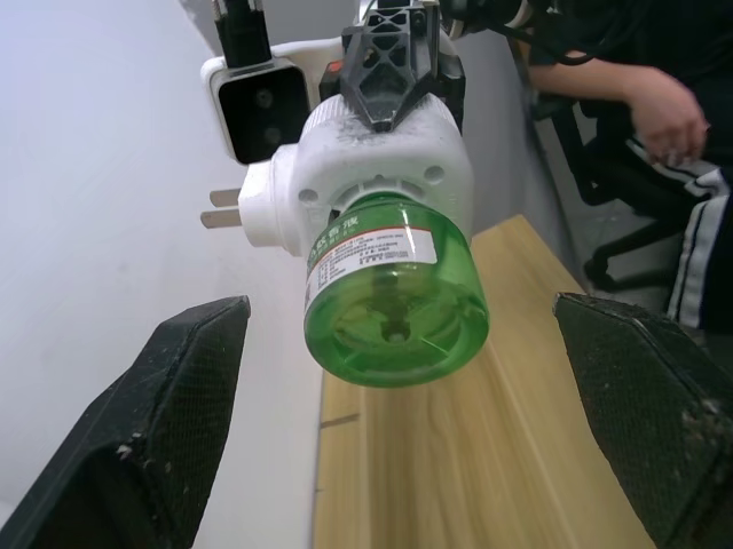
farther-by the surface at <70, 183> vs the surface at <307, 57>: 0.118 meters
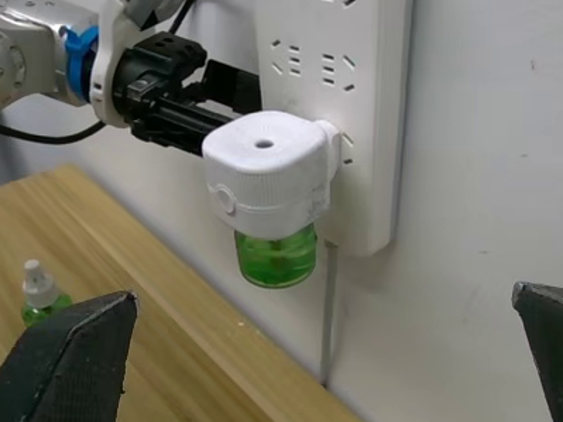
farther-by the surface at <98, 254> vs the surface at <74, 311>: 0.507 meters
